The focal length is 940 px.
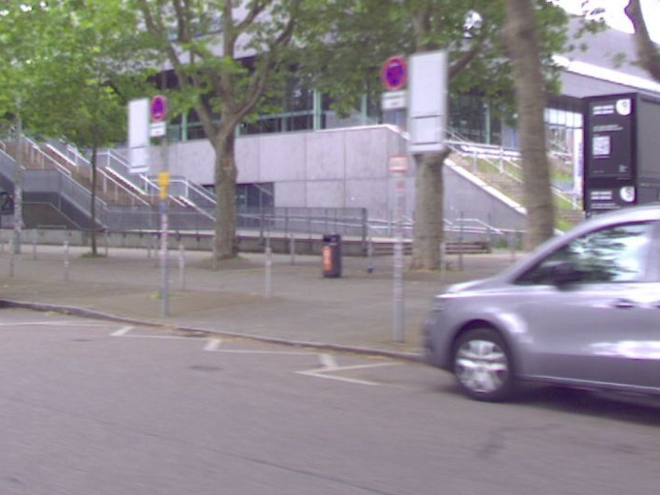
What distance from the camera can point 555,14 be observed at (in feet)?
75.3

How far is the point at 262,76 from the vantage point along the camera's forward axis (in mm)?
29799

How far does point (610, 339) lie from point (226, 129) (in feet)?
68.3

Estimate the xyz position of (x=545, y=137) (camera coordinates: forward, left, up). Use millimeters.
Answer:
(11819, -2744, 1371)

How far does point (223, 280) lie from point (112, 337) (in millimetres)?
8935

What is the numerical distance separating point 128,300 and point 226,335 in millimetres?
4112

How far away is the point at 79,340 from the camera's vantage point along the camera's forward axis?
1193 centimetres

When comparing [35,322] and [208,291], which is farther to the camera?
[208,291]

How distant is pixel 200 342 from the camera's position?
1224cm

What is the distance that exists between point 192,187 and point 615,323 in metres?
43.5

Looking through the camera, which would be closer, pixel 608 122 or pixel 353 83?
pixel 353 83

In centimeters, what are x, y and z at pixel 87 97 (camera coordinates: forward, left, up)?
(3486, 904, 543)

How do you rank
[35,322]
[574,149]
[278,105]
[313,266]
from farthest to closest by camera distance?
[574,149]
[278,105]
[313,266]
[35,322]

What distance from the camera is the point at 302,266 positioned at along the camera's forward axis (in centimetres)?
2661

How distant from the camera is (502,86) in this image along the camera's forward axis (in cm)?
1134

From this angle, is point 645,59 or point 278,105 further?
point 278,105

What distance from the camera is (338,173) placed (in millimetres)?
48856

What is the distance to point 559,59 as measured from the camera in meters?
26.8

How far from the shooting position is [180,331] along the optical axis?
13.8m

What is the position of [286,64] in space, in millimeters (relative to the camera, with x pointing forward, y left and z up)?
(24605, 1157, 4726)

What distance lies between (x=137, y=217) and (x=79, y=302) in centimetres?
2874

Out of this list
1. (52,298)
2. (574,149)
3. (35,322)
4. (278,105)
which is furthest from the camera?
(574,149)

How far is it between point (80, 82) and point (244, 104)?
7719mm
